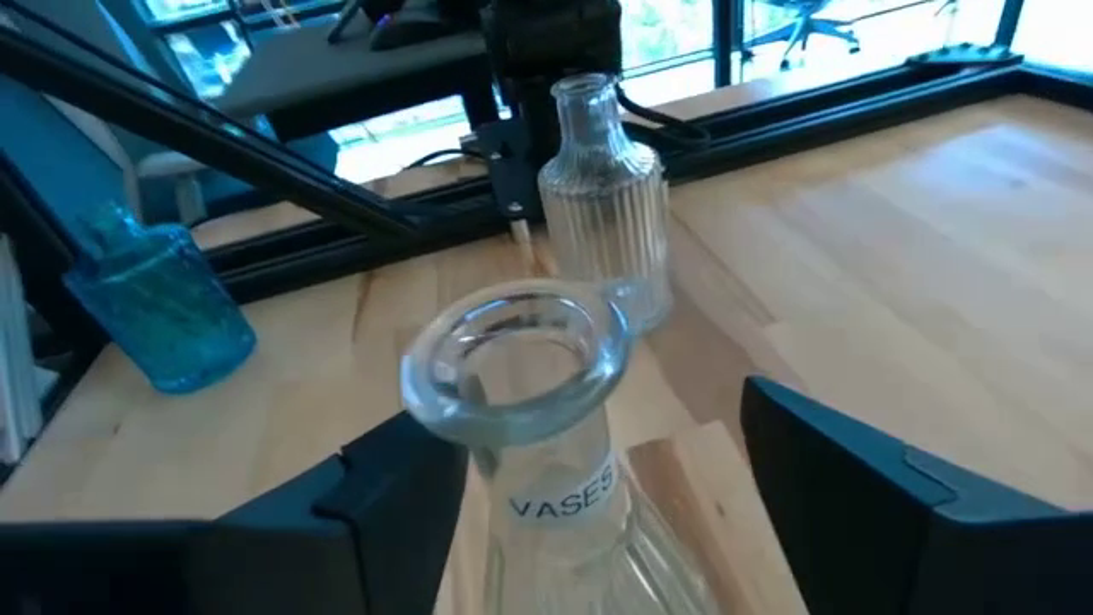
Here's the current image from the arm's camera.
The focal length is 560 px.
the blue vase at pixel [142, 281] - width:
62 mm
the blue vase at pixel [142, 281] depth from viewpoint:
290 mm
